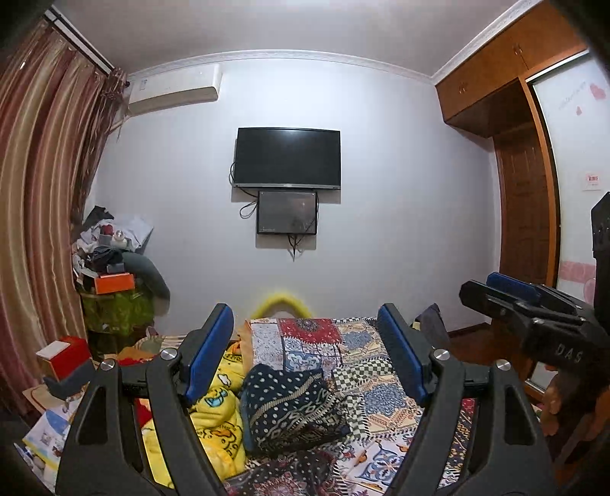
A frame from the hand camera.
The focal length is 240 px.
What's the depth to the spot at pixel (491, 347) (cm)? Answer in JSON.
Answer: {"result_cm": 146}
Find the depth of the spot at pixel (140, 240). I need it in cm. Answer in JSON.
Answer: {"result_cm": 130}
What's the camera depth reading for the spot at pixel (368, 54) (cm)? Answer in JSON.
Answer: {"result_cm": 146}
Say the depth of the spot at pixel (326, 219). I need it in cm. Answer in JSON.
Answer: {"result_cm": 158}
